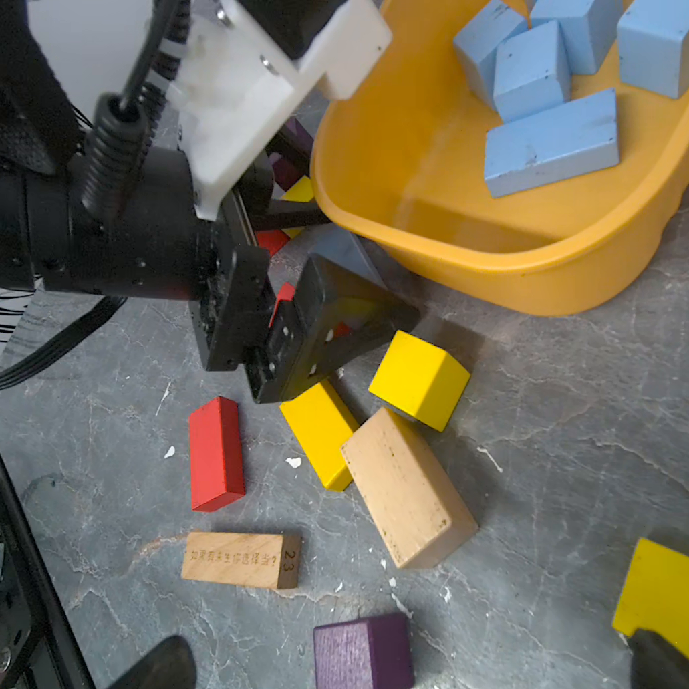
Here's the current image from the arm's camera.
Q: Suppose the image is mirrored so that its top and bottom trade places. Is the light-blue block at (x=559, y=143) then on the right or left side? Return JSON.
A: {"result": "right"}
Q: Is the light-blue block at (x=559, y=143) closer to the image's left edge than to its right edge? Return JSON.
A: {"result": "no"}
